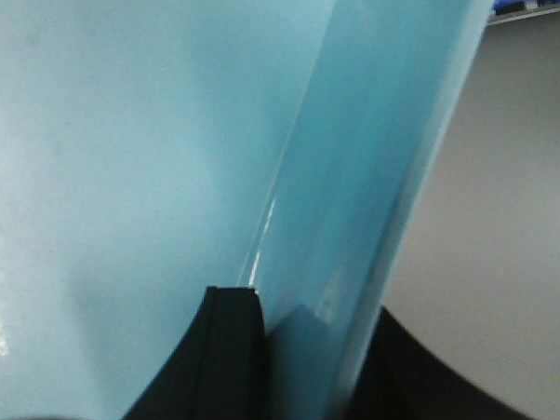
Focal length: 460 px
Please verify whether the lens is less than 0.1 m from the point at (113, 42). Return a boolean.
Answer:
false
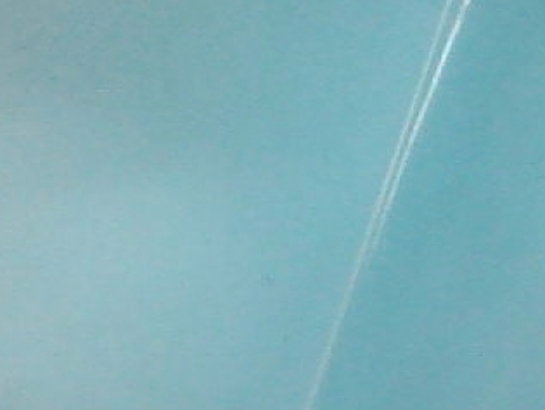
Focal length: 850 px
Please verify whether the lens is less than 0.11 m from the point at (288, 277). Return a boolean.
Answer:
false
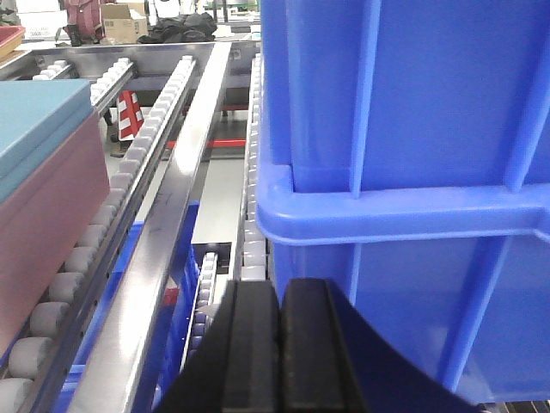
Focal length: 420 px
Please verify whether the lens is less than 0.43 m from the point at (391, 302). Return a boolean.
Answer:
true
